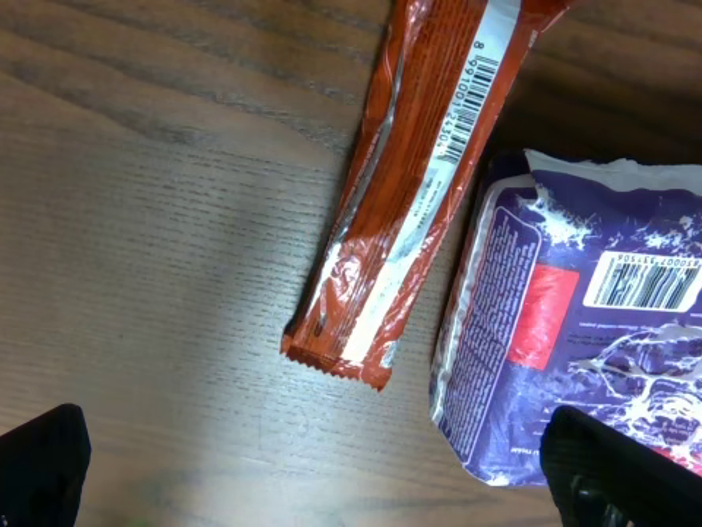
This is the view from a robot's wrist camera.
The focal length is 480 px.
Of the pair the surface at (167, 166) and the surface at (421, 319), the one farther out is the surface at (421, 319).
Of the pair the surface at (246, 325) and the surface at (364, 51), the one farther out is the surface at (246, 325).
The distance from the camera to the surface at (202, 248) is 20.1 centimeters.
